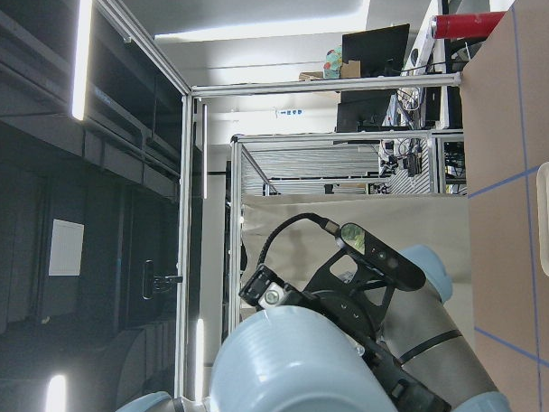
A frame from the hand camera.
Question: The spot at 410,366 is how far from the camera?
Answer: approx. 43.0 cm

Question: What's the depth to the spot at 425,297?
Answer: approx. 44.9 cm

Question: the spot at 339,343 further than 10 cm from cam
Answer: yep

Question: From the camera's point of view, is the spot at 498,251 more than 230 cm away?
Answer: nope

